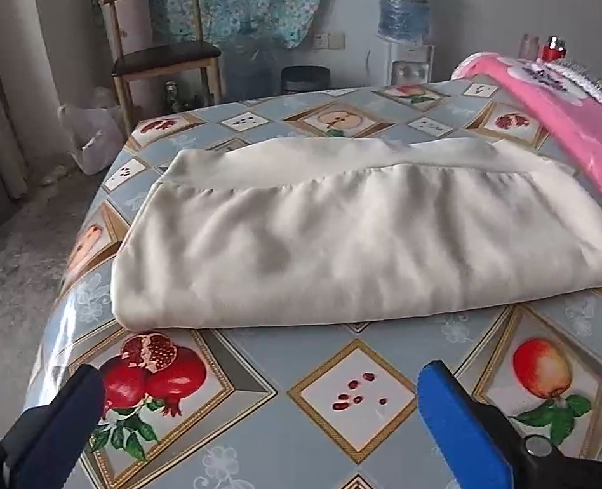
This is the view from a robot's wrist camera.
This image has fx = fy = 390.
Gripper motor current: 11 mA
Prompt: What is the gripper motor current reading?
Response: 11 mA

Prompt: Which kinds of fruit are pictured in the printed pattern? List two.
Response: Pomegranates and apples

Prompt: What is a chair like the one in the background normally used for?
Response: Sitting on

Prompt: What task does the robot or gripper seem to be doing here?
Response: It seems to be folding a piece of fabric.

Prompt: If I'm looking through this camera, how far away is the table at <322, 465>? Answer in millimetres. Answer in JSON.
Response: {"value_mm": 206}

